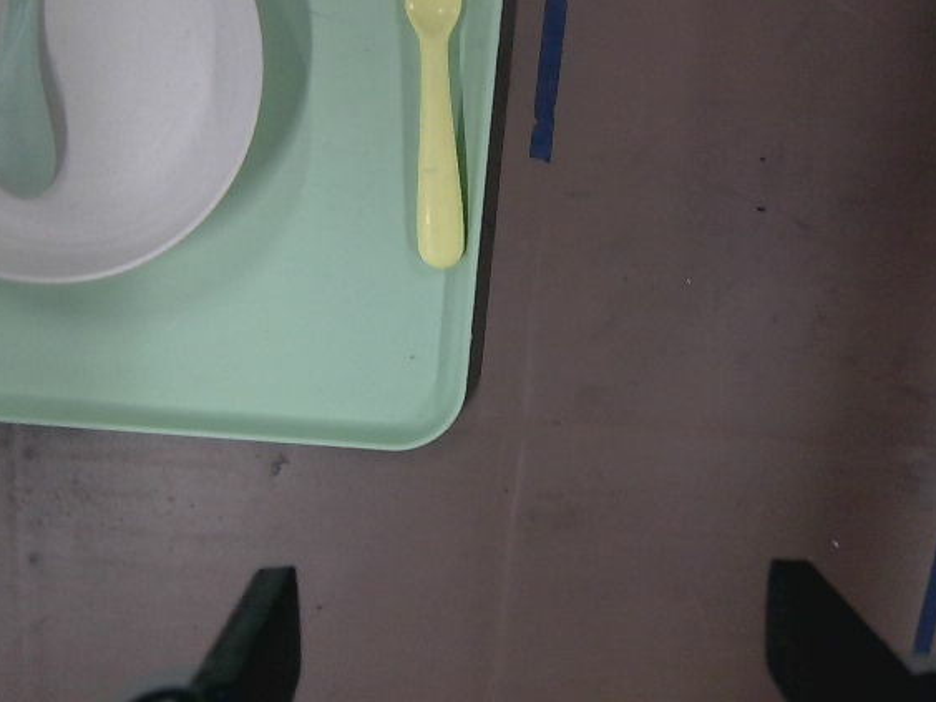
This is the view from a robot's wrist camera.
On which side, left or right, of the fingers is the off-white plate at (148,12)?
left
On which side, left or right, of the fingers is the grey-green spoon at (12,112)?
left
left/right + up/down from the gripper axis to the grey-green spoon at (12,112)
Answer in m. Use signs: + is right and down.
-0.218, -0.127
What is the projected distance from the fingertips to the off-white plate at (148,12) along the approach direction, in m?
0.197
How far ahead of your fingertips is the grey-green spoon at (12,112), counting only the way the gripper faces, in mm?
194
